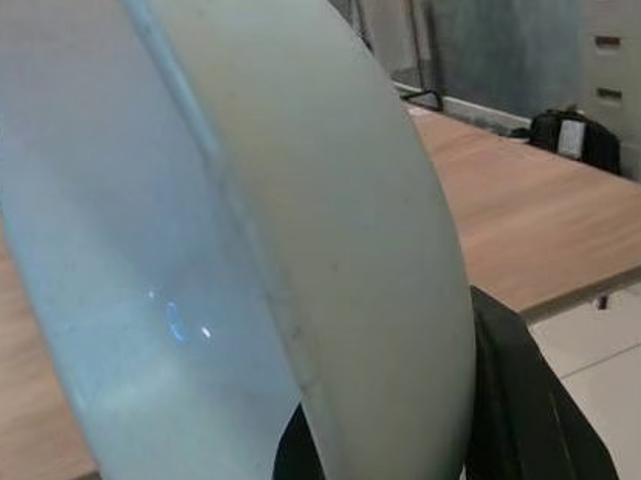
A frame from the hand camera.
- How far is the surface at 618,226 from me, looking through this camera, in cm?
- 41.0 cm
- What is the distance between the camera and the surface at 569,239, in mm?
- 409 mm
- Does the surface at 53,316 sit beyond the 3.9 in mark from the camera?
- Yes
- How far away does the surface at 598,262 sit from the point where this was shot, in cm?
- 37.9 cm
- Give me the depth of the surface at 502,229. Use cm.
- 44.2 cm
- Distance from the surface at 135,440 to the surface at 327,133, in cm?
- 15.2 cm
